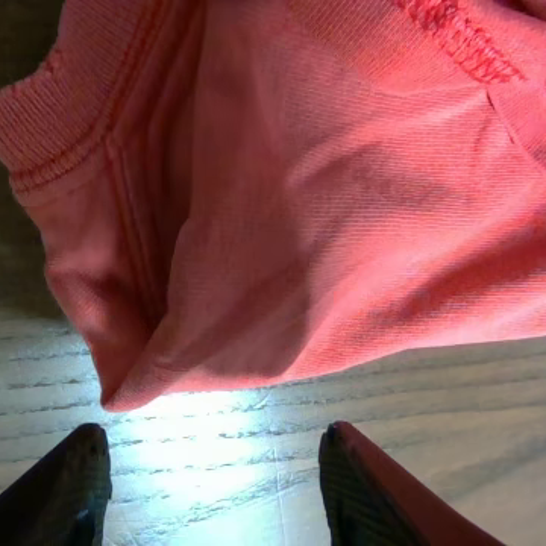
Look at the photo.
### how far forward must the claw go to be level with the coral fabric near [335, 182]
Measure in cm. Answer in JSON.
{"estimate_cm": 1.8}

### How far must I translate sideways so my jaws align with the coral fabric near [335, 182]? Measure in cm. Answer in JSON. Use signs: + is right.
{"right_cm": 2.3}

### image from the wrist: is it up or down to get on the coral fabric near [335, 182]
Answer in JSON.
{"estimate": "up"}

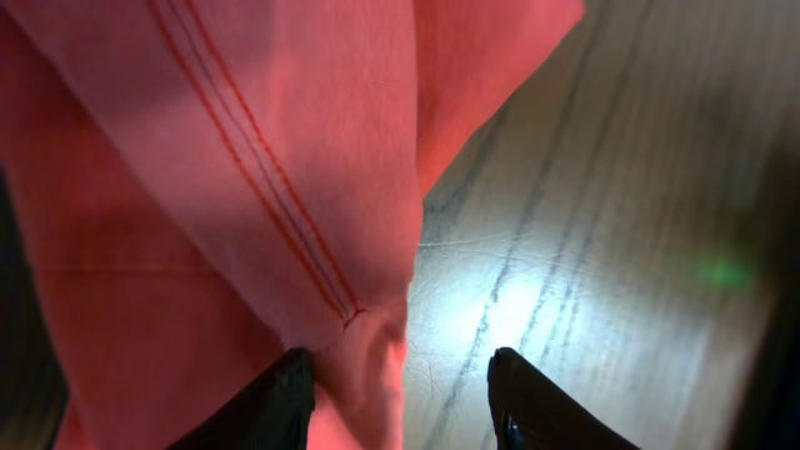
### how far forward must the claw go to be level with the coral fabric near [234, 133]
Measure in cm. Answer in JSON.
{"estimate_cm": 1.5}

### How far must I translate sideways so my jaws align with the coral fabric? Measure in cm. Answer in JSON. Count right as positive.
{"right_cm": -3.5}

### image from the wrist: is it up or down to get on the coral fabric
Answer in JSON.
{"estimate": "up"}

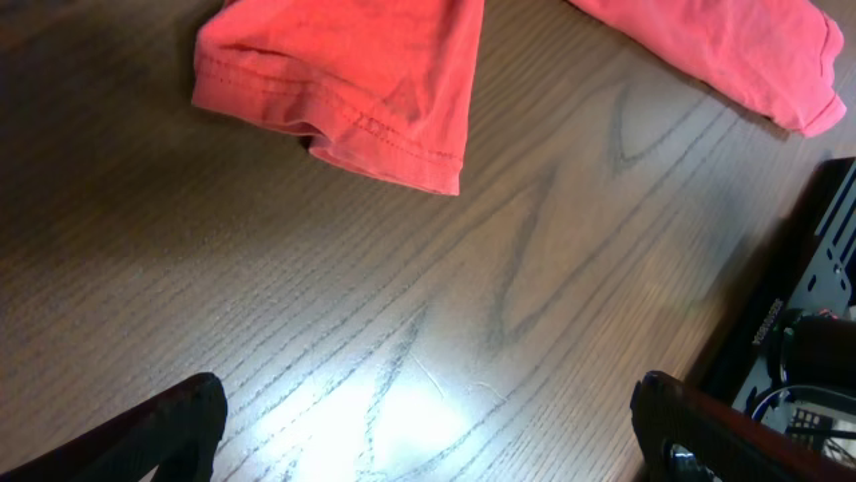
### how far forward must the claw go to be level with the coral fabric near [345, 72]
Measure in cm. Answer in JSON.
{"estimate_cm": 13.2}

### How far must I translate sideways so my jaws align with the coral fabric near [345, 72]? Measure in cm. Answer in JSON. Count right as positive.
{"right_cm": -3.7}

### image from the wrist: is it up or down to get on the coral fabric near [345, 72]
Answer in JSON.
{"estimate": "up"}

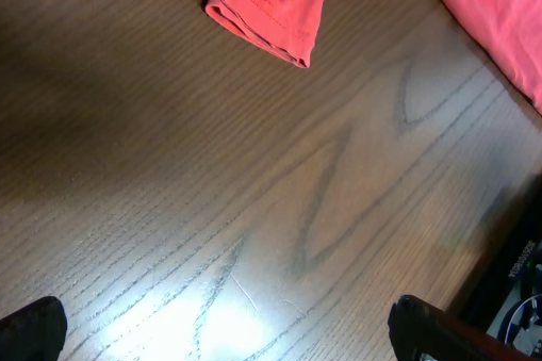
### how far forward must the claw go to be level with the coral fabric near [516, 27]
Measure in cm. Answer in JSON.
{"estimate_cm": 27.4}

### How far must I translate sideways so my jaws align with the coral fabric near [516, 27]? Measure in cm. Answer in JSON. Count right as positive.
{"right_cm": 26.0}

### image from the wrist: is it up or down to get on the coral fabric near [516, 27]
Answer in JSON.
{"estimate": "up"}

